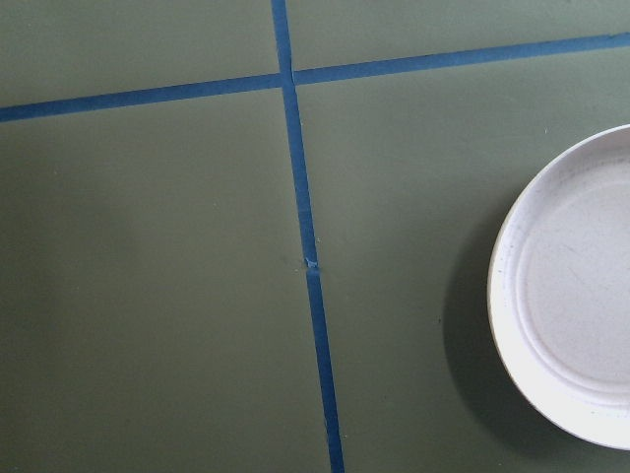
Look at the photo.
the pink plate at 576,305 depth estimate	33.1 cm
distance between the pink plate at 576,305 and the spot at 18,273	40.4 cm
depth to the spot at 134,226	32.8 cm
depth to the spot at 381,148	32.7 cm
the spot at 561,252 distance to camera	32.8 cm
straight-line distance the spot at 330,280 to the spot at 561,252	16.7 cm
